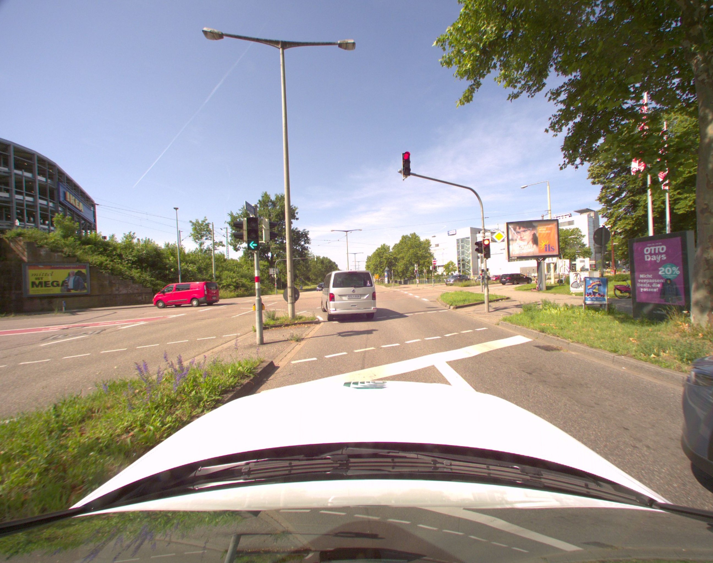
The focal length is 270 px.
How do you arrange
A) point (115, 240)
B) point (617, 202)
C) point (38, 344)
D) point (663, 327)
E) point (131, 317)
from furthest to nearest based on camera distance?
point (617, 202), point (115, 240), point (131, 317), point (38, 344), point (663, 327)

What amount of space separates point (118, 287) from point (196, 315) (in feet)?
60.4

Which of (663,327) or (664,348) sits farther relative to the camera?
(664,348)

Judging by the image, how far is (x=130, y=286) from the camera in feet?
87.1

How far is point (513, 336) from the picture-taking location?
273 inches

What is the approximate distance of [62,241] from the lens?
25.0 metres

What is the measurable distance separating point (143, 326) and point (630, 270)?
59.8 ft

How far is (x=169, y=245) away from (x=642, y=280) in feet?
148

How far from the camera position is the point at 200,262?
126ft

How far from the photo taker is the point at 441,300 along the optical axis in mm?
16458

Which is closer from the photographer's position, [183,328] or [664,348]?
[664,348]

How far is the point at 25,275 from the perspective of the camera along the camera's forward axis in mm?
22532

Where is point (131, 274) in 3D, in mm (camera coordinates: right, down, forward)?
(-23546, -576, 27275)

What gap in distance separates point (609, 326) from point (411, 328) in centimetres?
480

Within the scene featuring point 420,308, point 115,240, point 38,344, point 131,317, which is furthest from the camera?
point 115,240

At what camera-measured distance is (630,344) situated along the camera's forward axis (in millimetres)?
4951

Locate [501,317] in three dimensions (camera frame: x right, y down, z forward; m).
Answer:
(4.56, 1.20, 8.67)

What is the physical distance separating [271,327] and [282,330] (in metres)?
0.61

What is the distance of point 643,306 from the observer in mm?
7643

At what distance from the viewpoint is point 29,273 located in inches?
892

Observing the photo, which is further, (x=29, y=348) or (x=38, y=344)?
(x=38, y=344)

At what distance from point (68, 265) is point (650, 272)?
1501 inches

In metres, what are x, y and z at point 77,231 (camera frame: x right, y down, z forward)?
(-28.80, -4.90, 27.08)
